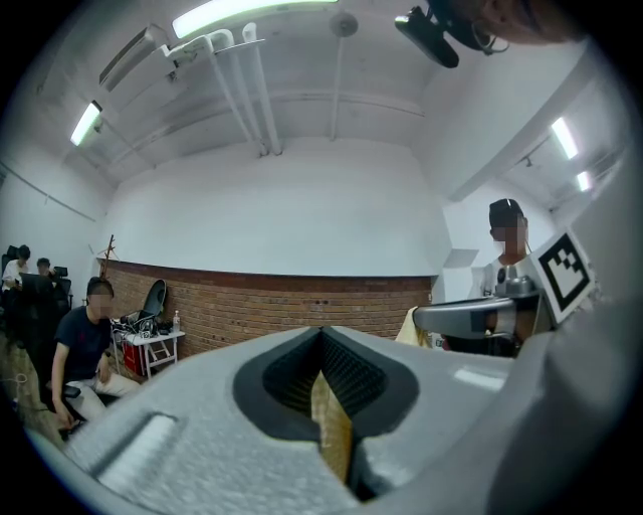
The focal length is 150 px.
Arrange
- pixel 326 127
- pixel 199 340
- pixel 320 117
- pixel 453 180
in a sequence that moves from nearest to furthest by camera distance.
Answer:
pixel 453 180 → pixel 199 340 → pixel 320 117 → pixel 326 127

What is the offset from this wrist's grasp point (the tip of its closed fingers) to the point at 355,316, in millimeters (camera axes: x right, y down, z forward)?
(288, 492, 1175)

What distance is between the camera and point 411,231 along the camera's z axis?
1.346 meters

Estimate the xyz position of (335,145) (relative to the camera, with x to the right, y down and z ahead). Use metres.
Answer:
(0.156, -1.324, 1.585)

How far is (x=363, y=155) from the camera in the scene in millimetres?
1555

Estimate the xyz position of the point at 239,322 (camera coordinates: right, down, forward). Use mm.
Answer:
(-771, 627, 1251)

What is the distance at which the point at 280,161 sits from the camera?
1.511 meters

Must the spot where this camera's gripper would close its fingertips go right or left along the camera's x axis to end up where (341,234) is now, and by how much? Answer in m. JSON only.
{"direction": "right", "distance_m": 0.160}

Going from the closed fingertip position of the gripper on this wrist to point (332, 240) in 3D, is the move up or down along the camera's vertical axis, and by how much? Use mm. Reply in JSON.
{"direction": "up", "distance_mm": 180}

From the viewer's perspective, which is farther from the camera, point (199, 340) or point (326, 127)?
point (326, 127)

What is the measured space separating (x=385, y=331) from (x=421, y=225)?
109.4 cm

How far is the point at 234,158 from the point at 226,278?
1.441m

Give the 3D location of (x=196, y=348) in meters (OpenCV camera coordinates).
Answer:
(-1.312, 0.974, 1.164)

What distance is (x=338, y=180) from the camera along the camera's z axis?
145.6 centimetres

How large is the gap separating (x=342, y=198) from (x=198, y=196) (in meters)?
1.635

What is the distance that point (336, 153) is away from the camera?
1.550m

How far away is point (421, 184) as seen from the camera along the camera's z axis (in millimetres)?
1487

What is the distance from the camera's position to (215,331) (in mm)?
1219

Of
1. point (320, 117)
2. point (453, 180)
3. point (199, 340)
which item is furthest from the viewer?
point (320, 117)

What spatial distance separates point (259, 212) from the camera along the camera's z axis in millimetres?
1361

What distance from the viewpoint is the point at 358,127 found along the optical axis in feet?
4.801

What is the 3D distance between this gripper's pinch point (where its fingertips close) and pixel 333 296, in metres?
1.254

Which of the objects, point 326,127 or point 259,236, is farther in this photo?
point 326,127

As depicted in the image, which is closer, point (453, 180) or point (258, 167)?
point (453, 180)

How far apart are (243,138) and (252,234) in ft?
4.626

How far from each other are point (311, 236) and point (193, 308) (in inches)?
56.99

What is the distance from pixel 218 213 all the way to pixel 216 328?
45.47 inches
